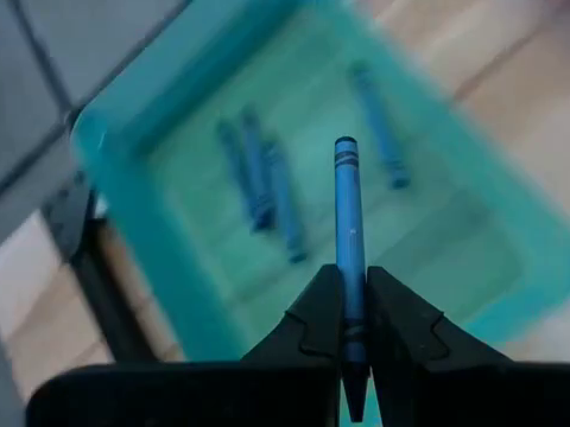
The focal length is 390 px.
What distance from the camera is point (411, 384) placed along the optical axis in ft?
0.197

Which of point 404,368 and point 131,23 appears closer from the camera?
point 404,368

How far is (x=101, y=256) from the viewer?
1.034 ft

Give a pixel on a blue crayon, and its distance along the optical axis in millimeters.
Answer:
(347,237), 105 millimeters

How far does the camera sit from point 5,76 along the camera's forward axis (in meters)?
1.855

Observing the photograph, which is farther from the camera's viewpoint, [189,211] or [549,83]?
[189,211]

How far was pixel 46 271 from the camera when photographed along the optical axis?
34.8 centimetres

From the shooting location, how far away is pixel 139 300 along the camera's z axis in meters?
0.304

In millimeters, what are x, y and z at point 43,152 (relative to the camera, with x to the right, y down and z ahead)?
(-984, -250, 1658)

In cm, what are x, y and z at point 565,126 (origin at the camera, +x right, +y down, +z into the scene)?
(16.1, -5.0, 20.6)

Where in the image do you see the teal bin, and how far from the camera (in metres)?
(506, 214), 0.211 metres

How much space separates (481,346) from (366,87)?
0.737 feet

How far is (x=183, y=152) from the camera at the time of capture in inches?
12.26

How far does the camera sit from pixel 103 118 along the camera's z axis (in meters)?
0.273

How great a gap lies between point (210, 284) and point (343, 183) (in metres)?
0.185

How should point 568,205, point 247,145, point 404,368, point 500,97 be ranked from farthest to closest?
point 247,145 → point 500,97 → point 568,205 → point 404,368

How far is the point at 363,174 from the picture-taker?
0.820 feet

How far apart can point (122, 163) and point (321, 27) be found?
17.6cm

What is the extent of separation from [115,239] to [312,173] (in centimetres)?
17.0
